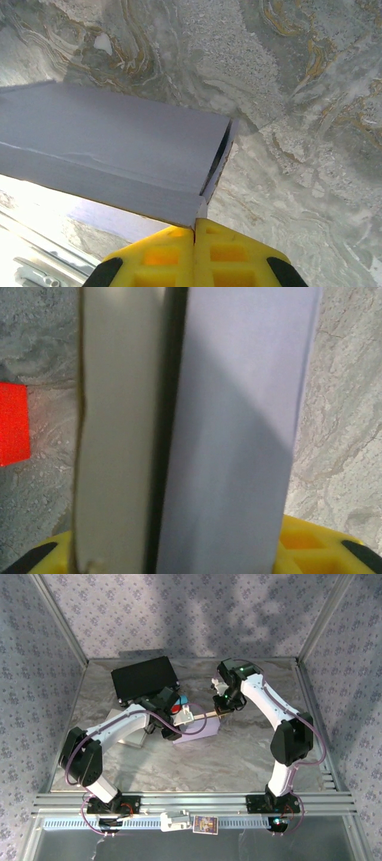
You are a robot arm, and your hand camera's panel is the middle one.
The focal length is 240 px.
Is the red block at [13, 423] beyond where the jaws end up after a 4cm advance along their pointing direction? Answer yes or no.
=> yes
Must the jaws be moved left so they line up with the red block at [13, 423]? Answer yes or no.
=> yes
